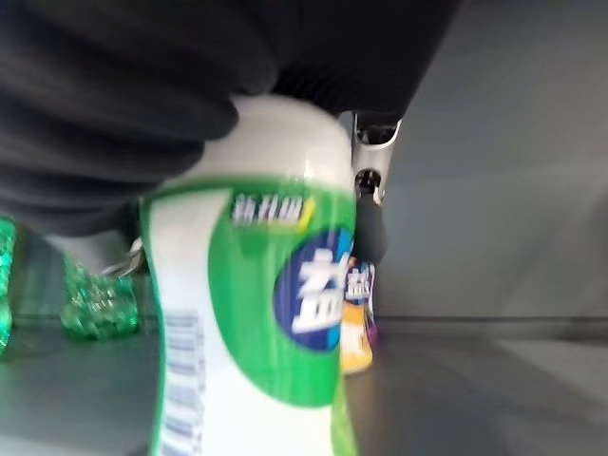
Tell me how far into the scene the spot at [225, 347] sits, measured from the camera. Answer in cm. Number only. 6.3
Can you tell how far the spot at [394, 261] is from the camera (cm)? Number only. 29.2
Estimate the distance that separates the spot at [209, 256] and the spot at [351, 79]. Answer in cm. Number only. 5.0
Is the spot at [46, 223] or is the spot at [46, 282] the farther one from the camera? spot at [46, 282]
